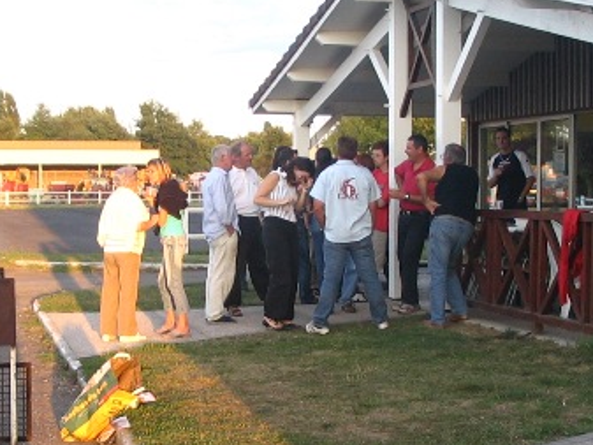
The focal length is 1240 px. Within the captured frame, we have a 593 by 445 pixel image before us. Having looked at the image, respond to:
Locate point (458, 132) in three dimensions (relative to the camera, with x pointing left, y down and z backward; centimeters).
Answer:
(-174, -96, -1352)

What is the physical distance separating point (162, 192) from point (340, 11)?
14.1ft

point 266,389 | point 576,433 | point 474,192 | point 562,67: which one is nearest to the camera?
point 576,433

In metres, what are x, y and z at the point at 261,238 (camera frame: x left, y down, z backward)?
(0.41, 0.19, -14.38)

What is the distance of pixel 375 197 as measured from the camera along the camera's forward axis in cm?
1261

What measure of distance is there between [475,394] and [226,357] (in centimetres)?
292

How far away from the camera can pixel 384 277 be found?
15.6 meters

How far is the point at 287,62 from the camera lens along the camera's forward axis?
17.6 metres

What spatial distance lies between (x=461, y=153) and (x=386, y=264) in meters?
2.79

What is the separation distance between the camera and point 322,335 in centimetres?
1247

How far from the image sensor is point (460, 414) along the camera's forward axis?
28.0 feet

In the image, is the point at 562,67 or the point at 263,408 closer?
the point at 263,408

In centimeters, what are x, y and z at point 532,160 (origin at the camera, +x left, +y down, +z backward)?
(-311, -80, -1657)

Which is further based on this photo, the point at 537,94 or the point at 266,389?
the point at 537,94

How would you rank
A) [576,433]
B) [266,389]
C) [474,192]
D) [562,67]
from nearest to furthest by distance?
[576,433]
[266,389]
[474,192]
[562,67]

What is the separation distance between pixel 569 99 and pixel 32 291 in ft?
30.0

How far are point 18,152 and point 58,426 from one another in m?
67.9

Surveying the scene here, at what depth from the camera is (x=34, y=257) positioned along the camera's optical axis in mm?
26248

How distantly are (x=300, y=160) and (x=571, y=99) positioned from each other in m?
3.63

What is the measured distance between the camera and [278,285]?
1284 cm

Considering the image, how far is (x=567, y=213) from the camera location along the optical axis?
11337mm

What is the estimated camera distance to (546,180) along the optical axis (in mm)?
16125

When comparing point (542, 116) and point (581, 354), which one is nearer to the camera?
point (581, 354)
